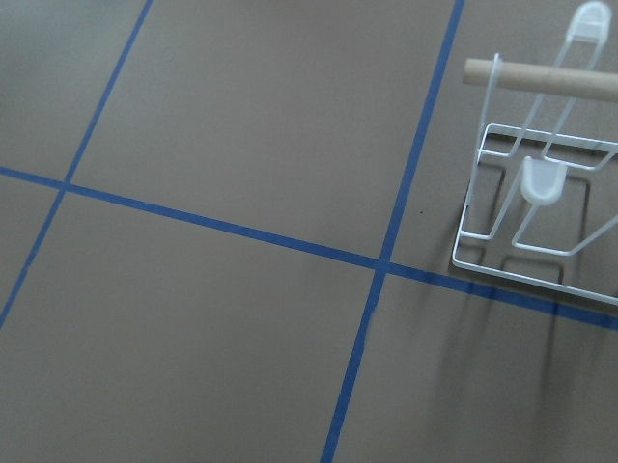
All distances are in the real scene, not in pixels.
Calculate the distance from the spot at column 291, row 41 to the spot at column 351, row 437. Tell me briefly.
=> Roughly 412 mm.
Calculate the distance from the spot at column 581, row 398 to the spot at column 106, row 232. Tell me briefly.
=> Roughly 472 mm.
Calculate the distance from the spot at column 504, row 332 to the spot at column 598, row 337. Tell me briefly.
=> Roughly 65 mm.
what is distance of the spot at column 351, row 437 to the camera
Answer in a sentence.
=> Its depth is about 360 mm.
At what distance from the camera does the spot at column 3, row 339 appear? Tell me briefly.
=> Roughly 488 mm from the viewpoint.
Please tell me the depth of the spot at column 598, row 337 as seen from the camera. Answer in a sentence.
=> That's 334 mm.
